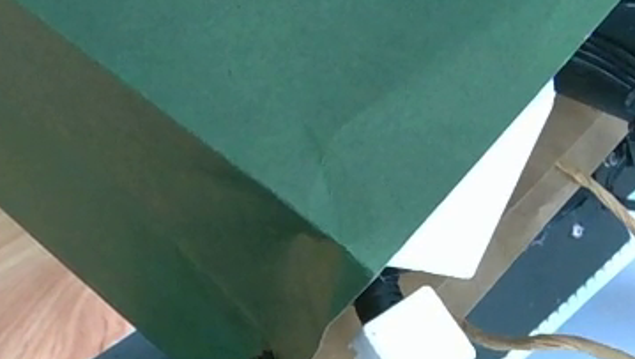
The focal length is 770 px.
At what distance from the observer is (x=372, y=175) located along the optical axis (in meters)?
0.10

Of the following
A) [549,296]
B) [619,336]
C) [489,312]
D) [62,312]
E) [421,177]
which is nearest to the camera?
[421,177]

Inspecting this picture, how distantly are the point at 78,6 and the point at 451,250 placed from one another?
0.275 feet

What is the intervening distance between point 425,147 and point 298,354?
0.05 meters

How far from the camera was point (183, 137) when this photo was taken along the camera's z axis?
0.10 meters

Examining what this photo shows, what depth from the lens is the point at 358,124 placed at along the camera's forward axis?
4.01 inches

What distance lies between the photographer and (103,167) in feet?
0.42

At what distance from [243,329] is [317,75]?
0.05 metres

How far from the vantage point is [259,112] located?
0.328 feet

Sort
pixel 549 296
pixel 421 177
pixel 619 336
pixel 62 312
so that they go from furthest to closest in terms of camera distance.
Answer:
1. pixel 619 336
2. pixel 549 296
3. pixel 62 312
4. pixel 421 177

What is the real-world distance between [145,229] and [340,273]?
4.9cm

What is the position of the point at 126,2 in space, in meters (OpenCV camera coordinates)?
(-0.026, -0.024, 0.106)

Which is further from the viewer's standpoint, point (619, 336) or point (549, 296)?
point (619, 336)

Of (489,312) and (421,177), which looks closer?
(421,177)

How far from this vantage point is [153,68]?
10.2 cm

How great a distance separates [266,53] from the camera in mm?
104

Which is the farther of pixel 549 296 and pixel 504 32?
pixel 549 296

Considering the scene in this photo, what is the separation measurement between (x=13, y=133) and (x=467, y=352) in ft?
0.33

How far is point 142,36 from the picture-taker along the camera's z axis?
4.08 inches

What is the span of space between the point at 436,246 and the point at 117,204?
0.06 meters

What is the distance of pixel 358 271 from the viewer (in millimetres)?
96

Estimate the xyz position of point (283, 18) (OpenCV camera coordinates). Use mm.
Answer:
(-5, -21, 106)

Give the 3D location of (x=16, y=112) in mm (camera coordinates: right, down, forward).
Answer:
(-55, -12, 140)
